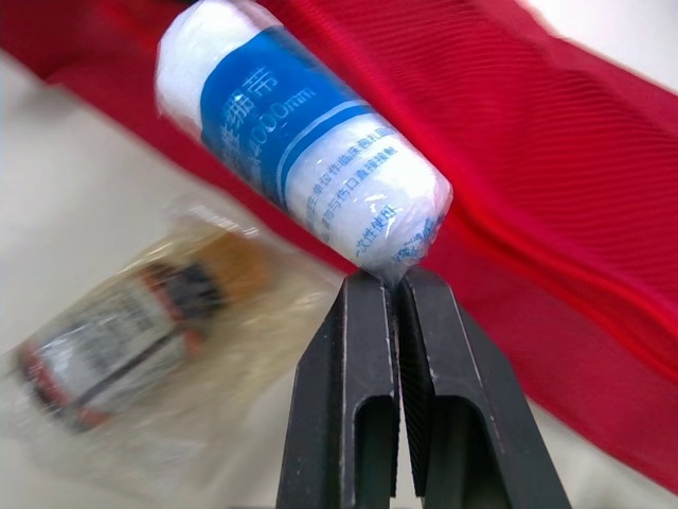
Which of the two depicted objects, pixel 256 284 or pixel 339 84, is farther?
pixel 256 284

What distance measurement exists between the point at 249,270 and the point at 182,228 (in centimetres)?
2.8

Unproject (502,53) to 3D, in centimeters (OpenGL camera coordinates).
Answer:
(7.2, 8.7, -18.4)

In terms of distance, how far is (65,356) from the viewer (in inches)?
3.89

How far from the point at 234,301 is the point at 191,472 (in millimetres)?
47

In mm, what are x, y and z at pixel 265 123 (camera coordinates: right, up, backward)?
(-16, 27, -90)

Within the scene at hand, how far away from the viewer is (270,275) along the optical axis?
0.432ft

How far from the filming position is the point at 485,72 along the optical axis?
0.575 ft

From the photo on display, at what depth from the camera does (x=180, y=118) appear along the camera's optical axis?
101 mm

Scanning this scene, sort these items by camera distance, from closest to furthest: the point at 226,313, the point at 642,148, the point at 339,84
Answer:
the point at 339,84 → the point at 226,313 → the point at 642,148

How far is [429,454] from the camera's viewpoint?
6.2 centimetres

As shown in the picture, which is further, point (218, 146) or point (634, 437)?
point (634, 437)

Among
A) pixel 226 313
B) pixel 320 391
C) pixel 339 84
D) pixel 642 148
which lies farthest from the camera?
pixel 642 148

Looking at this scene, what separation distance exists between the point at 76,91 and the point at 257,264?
89 millimetres

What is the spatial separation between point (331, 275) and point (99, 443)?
80mm

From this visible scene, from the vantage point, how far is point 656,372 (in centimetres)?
13.3

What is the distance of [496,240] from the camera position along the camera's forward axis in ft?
0.463

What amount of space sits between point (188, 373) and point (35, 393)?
0.117 feet

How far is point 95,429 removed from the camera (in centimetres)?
10.4

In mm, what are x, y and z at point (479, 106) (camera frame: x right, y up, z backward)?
(55, 57, -166)

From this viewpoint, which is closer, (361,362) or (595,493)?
(361,362)

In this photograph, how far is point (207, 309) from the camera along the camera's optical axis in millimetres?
117

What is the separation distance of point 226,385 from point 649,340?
0.137 m
